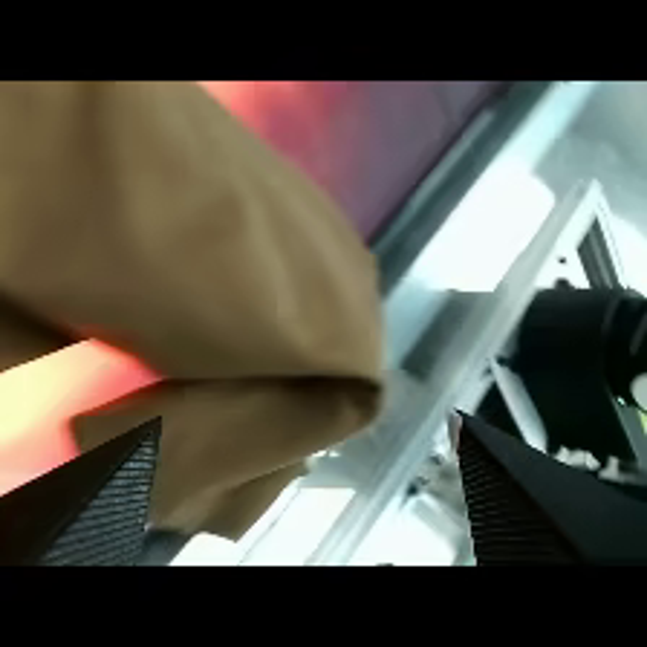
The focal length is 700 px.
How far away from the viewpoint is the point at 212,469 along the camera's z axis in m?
0.371

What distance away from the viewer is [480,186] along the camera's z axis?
1.853 feet

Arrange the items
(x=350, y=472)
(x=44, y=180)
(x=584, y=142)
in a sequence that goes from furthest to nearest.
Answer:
(x=584, y=142)
(x=350, y=472)
(x=44, y=180)

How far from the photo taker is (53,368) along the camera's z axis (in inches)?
13.34

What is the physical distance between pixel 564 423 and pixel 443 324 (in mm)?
145

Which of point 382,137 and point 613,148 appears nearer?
point 382,137

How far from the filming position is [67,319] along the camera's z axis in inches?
13.11

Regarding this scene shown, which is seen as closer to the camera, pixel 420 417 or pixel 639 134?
pixel 420 417

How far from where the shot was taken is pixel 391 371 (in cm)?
49.0

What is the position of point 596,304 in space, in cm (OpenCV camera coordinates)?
(22.9, -2.3, 53.9)

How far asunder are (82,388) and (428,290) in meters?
0.274

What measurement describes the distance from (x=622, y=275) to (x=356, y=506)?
1.373ft

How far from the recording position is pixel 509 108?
600 mm

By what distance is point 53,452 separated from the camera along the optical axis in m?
0.343

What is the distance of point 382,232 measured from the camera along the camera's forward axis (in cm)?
50.5

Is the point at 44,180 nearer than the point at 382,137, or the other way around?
the point at 44,180

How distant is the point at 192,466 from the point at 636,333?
346 millimetres

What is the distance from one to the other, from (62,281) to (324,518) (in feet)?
0.767

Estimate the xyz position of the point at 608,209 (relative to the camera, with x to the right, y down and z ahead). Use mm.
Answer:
(307, -126, 696)

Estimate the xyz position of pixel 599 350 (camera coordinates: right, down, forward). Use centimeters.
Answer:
(22.3, 1.2, 52.0)

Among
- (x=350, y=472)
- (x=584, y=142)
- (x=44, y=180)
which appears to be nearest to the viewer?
(x=44, y=180)

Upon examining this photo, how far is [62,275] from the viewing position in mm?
322

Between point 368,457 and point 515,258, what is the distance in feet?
0.790
